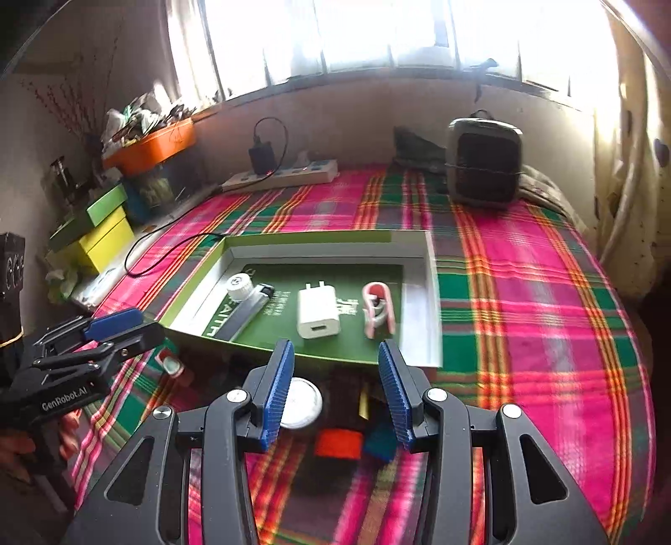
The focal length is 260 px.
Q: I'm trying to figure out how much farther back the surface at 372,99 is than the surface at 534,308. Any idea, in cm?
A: Approximately 23.8 centimeters
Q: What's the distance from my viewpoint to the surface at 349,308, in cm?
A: Approximately 23.1 centimeters
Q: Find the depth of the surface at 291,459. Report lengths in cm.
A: Approximately 14.2 centimeters
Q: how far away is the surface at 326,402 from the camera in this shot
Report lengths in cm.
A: Approximately 14.5 centimeters
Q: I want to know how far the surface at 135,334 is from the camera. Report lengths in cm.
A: Approximately 13.5 centimeters
